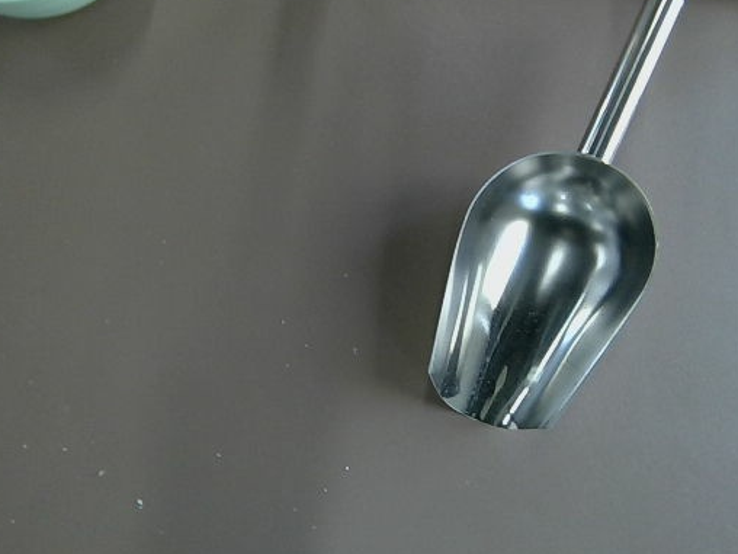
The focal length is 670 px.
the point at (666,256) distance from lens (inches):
14.7
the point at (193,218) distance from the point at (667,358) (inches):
10.8
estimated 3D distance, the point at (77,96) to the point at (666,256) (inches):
13.8
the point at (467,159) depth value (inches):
15.1
